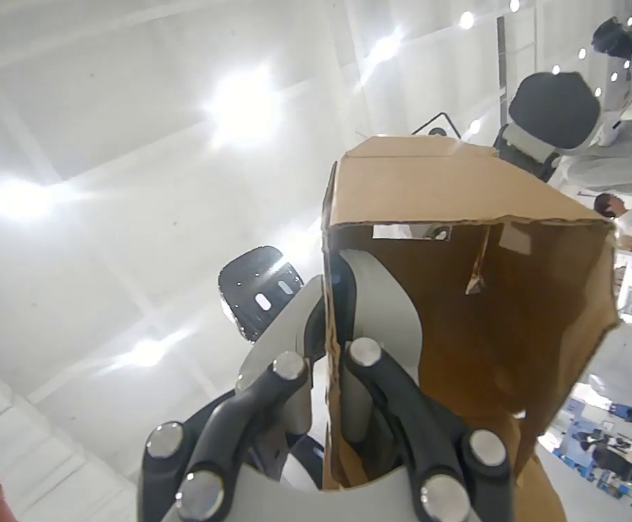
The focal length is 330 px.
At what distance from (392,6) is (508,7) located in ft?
6.22

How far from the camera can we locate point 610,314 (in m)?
0.09

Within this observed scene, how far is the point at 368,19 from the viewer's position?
396.2 cm

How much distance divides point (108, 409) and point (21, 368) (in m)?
1.16

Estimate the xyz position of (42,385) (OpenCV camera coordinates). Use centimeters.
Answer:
(-338.3, 154.3, 393.1)

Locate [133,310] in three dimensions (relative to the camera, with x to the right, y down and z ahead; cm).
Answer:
(-211.3, 57.7, 388.4)

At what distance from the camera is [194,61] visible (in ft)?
11.26

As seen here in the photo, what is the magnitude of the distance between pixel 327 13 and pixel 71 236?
382.1 centimetres

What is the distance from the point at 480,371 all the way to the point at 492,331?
21mm

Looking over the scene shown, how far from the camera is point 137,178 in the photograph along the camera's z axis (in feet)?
11.44

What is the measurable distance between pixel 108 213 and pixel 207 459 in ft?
13.37

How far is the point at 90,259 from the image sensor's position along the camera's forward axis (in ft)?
12.14

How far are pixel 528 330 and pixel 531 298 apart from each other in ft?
0.05

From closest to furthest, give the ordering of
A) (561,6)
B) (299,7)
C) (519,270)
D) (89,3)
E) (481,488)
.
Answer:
(481,488), (519,270), (89,3), (299,7), (561,6)

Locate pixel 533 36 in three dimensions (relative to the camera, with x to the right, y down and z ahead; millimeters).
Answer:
(3248, -3336, 4769)

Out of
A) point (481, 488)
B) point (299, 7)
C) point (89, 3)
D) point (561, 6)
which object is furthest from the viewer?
point (561, 6)

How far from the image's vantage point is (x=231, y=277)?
2.075ft

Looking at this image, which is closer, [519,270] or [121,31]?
[519,270]

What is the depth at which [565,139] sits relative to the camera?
8.04 inches

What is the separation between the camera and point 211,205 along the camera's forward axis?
3801mm

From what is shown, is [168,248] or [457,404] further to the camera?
[168,248]

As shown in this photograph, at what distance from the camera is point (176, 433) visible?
2.84 inches
